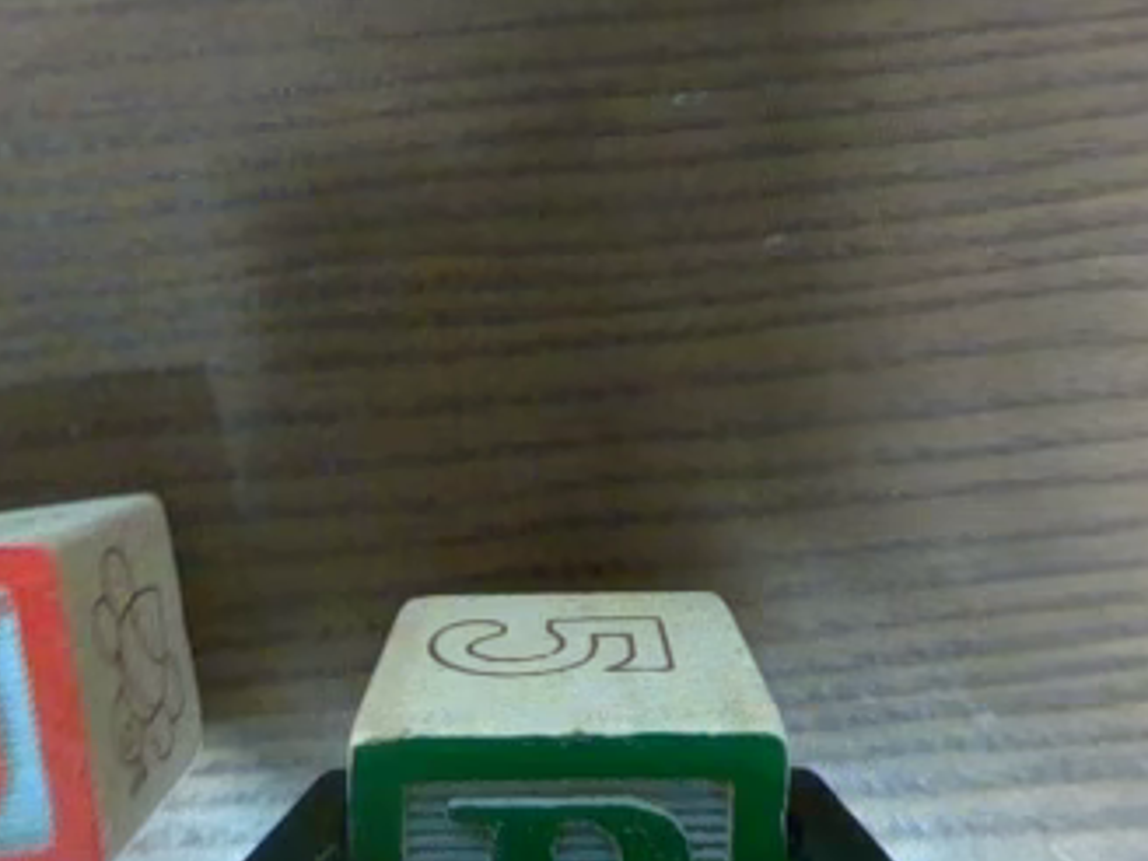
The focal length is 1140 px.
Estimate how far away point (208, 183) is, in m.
0.12
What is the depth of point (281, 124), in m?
0.12
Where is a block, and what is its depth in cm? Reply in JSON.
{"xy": [565, 729], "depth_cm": 7.6}
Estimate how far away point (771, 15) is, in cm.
12.1
